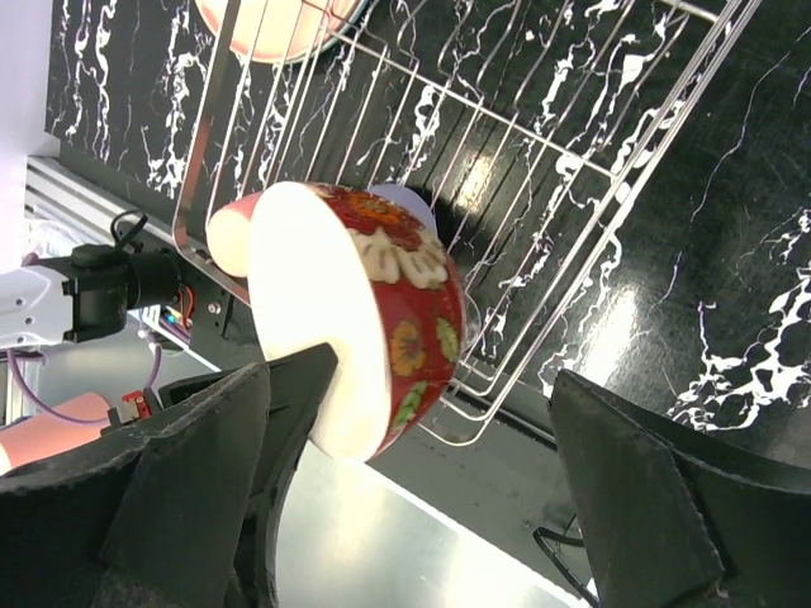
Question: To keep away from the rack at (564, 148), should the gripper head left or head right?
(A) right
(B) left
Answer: B

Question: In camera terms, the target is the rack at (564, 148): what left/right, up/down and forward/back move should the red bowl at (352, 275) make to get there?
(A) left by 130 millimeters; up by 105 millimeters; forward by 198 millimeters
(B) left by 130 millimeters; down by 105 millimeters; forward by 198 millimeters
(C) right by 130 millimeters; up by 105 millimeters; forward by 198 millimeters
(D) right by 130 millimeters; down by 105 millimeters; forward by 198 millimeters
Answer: C

